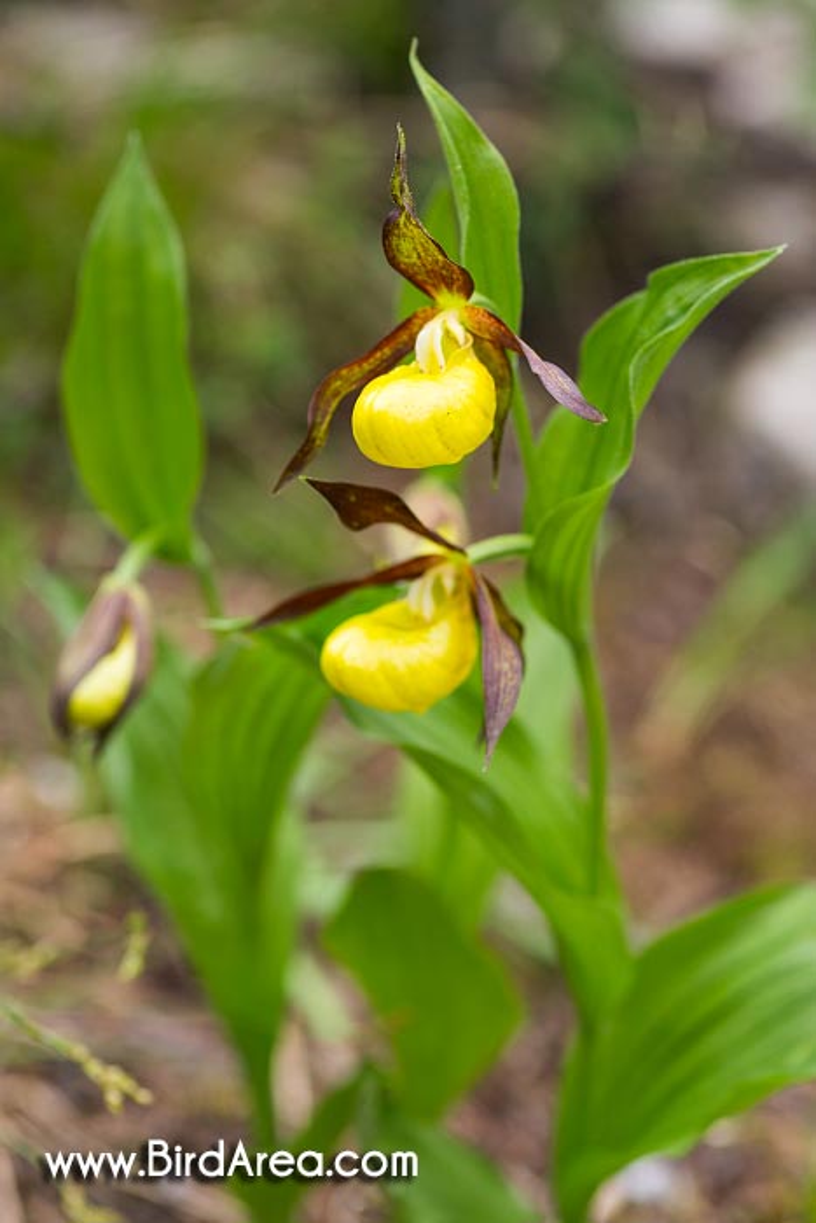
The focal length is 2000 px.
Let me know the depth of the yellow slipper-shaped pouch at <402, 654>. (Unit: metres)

0.374

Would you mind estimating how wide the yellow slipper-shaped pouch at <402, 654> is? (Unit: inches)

0.8

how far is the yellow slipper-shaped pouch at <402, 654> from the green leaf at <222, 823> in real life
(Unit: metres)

0.100

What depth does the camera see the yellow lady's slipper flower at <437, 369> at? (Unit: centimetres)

36.1

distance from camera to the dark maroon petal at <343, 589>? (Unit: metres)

0.397

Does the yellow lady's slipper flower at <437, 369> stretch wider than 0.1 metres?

no

